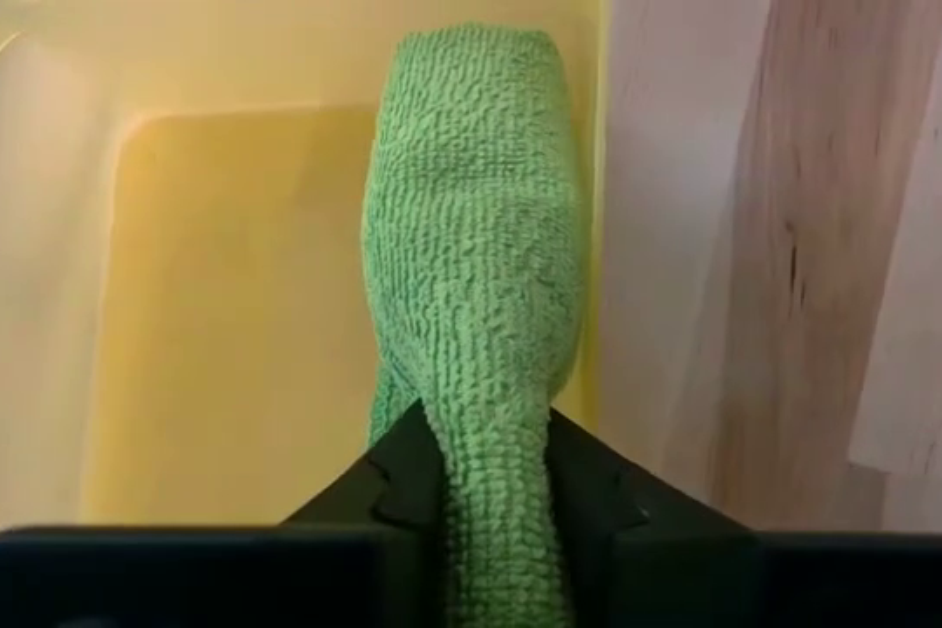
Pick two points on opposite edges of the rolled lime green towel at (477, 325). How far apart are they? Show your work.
True size ≈ 3.5 cm
Edge pixels: (374, 325), (580, 325)
Size in the image = 580 − 374 = 206 px
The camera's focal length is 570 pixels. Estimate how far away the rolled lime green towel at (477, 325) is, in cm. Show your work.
Depth = focal length × true size / size in the image = 570 × 3.5 / 206 = 9.7 cm
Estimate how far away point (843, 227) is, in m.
0.141
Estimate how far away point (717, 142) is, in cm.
15.0
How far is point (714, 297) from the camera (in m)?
0.147
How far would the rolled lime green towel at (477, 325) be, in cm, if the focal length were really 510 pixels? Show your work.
Depth = focal length × true size / size in the image = 510 × 3.5 / 206 = 8.7 cm
